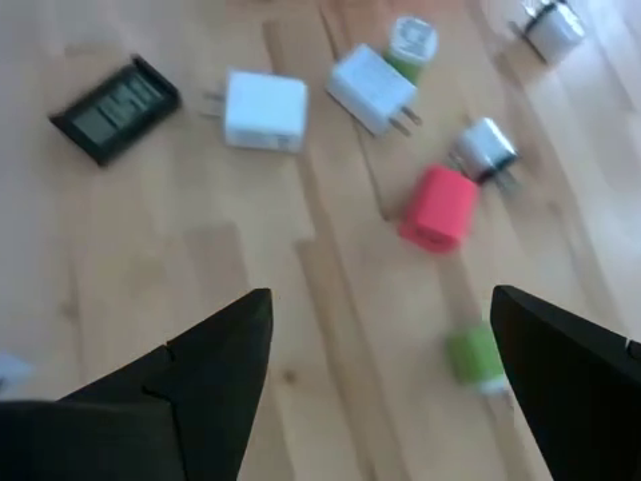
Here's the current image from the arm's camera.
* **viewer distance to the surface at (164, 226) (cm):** 26.3
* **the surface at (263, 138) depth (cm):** 26.2
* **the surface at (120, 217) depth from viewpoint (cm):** 26.0
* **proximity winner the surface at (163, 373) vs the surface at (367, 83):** surface at (163, 373)
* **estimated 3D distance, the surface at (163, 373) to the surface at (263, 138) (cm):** 21.1
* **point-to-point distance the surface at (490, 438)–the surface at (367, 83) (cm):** 23.5
